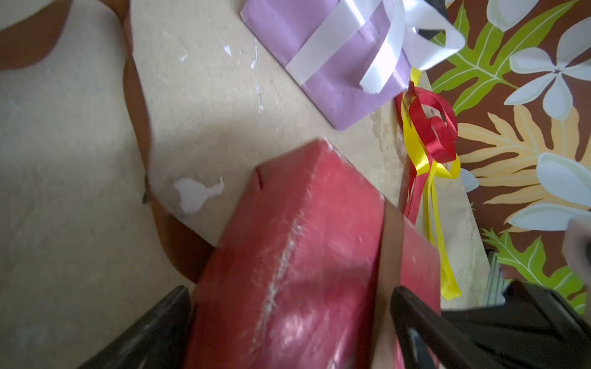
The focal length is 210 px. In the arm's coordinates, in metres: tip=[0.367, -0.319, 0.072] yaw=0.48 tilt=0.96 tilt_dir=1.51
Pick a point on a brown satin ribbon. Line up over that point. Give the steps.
Brown satin ribbon: at (177, 240)
Spot straight below the gripper: (294, 299)
Error right in the image ≈ -0.044 m
Error up in the image ≈ 0.026 m
Image right, in the arm's axes = (cos(yaw), sin(yaw)) = (cos(0.48), sin(0.48)) = (0.887, 0.462)
Image up, in the arm's axes = (-sin(yaw), cos(yaw)) = (-0.462, 0.887)
Move = error right × image right + error up × image up = -0.044 × (0.887, 0.462) + 0.026 × (-0.462, 0.887) = (-0.051, 0.003) m
Target = tip + move = (0.367, -0.319) + (-0.051, 0.003) = (0.316, -0.316) m
Length of the move = √((-0.051)² + 0.003²) = 0.051 m
Lined up before moving (within 0.02 m)? 0.051 ≥ 0.02, so no
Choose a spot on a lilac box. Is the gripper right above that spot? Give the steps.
Lilac box: at (284, 22)
Spot straight below the gripper: (294, 299)
Error right in the image ≈ 0.002 m
Error up in the image ≈ 0.184 m
Image right, in the arm's axes = (cos(yaw), sin(yaw)) = (cos(0.48), sin(0.48)) = (0.887, 0.462)
Image up, in the arm's axes = (-sin(yaw), cos(yaw)) = (-0.462, 0.887)
Move = error right × image right + error up × image up = 0.002 × (0.887, 0.462) + 0.184 × (-0.462, 0.887) = (-0.083, 0.164) m
Target = tip + move = (0.367, -0.319) + (-0.083, 0.164) = (0.284, -0.155) m
Length of the move = √((-0.083)² + 0.164²) = 0.184 m
Lined up (within 0.02 m)? 0.184 ≥ 0.02, so no
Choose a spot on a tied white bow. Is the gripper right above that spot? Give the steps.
Tied white bow: at (413, 16)
Spot straight below the gripper: (294, 299)
Error right in the image ≈ 0.084 m
Error up in the image ≈ 0.188 m
Image right, in the arm's axes = (cos(yaw), sin(yaw)) = (cos(0.48), sin(0.48)) = (0.887, 0.462)
Image up, in the arm's axes = (-sin(yaw), cos(yaw)) = (-0.462, 0.887)
Move = error right × image right + error up × image up = 0.084 × (0.887, 0.462) + 0.188 × (-0.462, 0.887) = (-0.012, 0.206) m
Target = tip + move = (0.367, -0.319) + (-0.012, 0.206) = (0.355, -0.113) m
Length of the move = √((-0.012)² + 0.206²) = 0.206 m
Lined up (within 0.02 m)? 0.206 ≥ 0.02, so no
